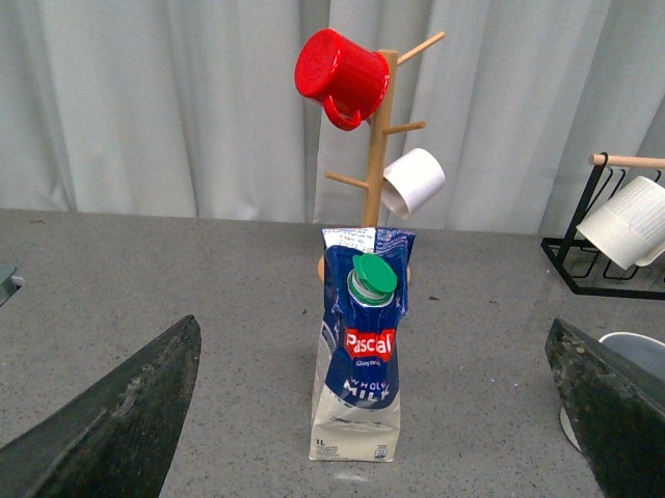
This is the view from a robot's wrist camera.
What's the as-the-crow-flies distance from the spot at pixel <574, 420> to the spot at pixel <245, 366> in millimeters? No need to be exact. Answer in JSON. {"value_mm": 391}
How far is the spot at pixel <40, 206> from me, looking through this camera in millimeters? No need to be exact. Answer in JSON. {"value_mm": 698}
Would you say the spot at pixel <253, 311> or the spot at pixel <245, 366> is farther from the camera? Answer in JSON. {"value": "spot at pixel <253, 311>"}
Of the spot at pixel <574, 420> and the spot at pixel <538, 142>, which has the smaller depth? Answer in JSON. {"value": "spot at pixel <574, 420>"}
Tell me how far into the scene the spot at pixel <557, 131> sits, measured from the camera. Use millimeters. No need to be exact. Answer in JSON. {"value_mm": 616}
